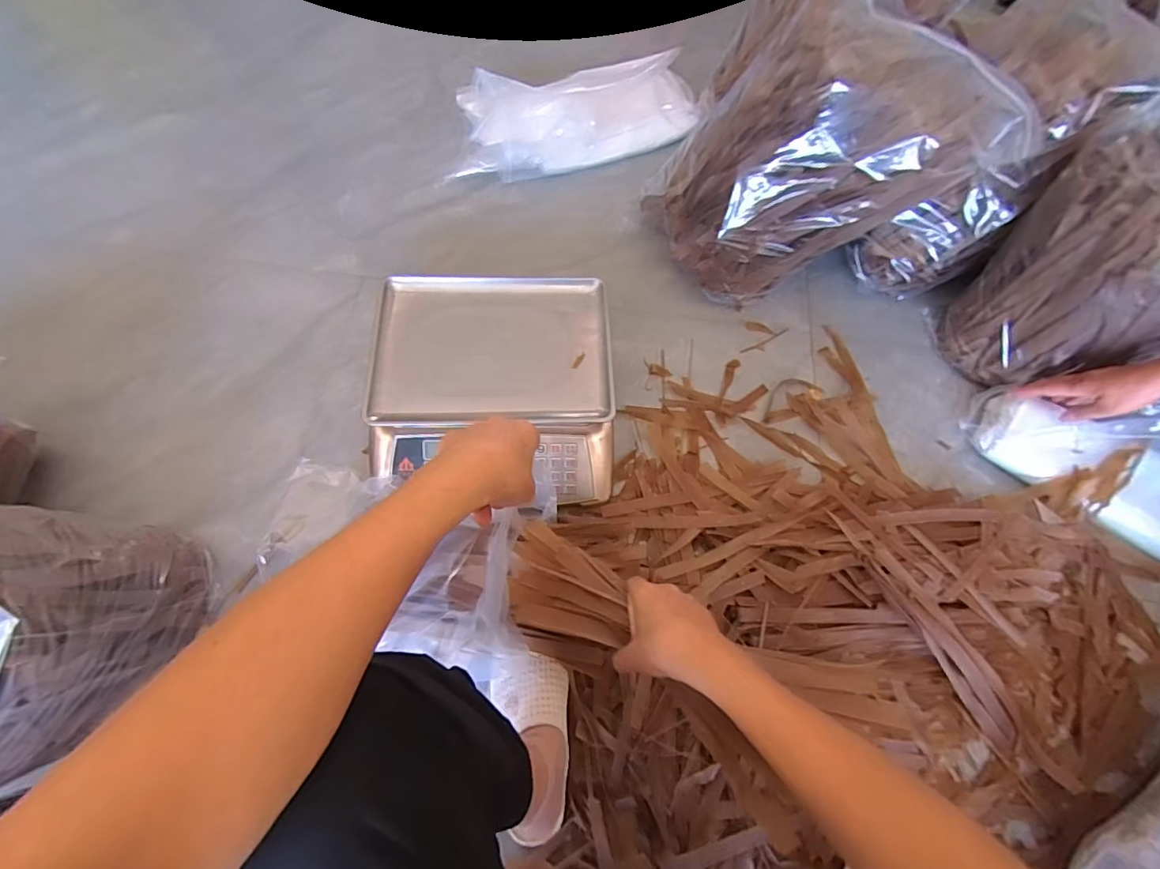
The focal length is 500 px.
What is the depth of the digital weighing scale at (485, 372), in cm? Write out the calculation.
Edges: (366, 396), (614, 396)
Physical size ≈ 35.7 cm
Size in pixels = 614 − 366 = 248 px
Depth = focal length × physical size / size in pixels = 500 × 35.7 / 248 = 72.0 cm
